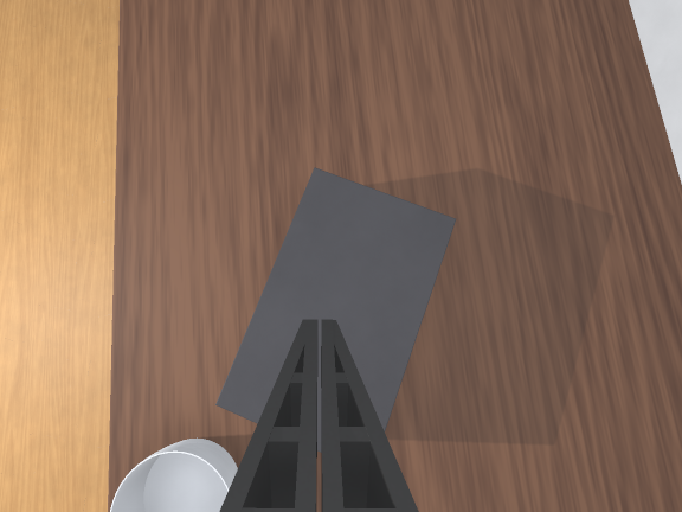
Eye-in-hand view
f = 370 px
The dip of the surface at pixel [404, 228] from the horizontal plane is 0°.
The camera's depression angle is 83°.
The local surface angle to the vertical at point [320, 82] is 90°.
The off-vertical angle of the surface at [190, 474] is 90°.
